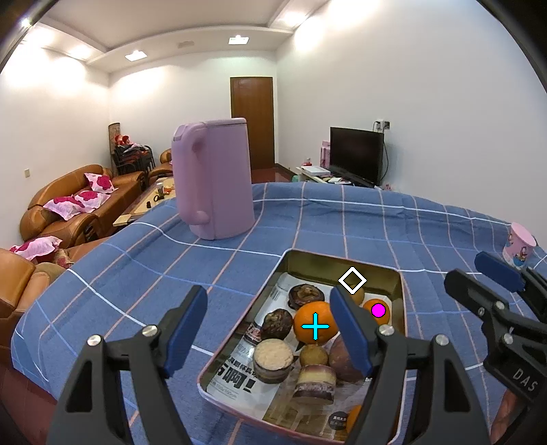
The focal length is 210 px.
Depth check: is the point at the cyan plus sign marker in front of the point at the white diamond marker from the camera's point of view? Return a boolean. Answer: True
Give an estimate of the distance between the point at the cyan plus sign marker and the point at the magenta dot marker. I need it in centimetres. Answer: Roughly 7.6 cm
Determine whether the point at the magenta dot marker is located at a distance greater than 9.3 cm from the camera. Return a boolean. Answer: True
